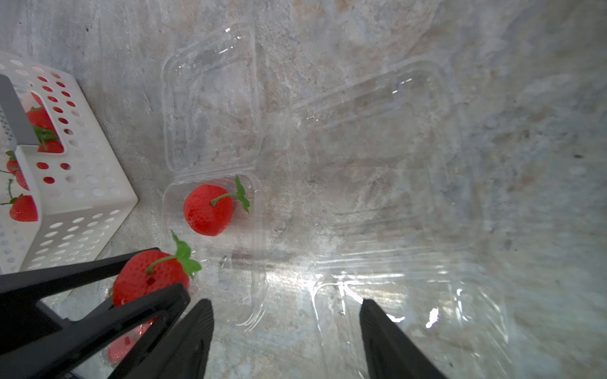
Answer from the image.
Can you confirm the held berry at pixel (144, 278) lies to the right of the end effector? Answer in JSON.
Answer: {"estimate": false}
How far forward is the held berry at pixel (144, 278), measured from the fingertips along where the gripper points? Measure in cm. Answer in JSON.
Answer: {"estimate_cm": 2.6}
